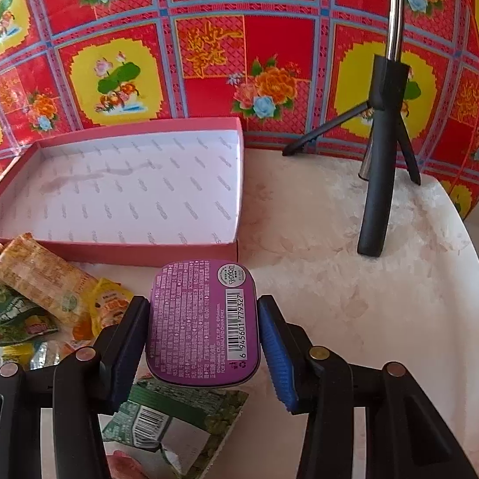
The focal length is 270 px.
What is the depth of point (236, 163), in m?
0.26
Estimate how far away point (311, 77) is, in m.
0.21
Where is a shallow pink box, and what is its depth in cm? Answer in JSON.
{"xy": [143, 194], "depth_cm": 24.6}
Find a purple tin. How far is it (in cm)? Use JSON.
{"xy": [202, 332], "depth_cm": 10.0}
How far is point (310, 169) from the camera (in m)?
0.25
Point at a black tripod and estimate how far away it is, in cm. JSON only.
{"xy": [390, 73], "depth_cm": 13.8}
